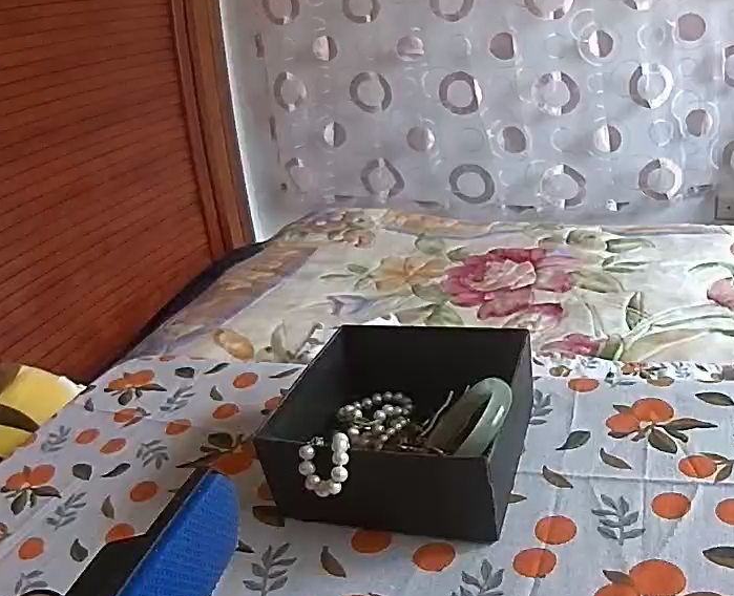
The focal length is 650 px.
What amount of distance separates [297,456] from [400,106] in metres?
2.05

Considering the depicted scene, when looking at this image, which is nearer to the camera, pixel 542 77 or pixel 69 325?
pixel 69 325

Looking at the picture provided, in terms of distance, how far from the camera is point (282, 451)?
1.075 ft

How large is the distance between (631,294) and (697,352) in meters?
0.23

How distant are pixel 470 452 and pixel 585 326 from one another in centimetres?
80.3

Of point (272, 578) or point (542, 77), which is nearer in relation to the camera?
point (272, 578)

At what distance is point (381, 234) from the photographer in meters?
1.52

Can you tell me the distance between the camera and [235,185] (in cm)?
249.2

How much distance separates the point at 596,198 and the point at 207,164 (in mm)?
1318

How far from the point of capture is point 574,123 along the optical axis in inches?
79.81

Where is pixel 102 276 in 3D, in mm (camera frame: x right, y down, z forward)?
(-520, -40, 1189)

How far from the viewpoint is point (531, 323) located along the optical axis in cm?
107.9

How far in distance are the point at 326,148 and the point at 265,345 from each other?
1452mm

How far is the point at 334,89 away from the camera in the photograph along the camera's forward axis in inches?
90.10

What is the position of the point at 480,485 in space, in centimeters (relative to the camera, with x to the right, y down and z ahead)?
(5.1, 8.8, 29.1)

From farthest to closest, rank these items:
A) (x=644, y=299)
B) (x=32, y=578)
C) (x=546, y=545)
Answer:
(x=644, y=299) → (x=32, y=578) → (x=546, y=545)

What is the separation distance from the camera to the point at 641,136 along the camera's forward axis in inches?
77.18

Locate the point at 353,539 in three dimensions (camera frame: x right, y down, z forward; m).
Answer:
(-0.011, 0.128, 0.330)

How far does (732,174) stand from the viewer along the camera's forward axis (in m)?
1.88

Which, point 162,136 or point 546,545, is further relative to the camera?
point 162,136

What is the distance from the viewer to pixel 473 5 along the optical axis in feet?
6.51

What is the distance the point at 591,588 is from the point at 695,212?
204.5 cm

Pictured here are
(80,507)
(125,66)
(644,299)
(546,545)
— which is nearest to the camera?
(546,545)
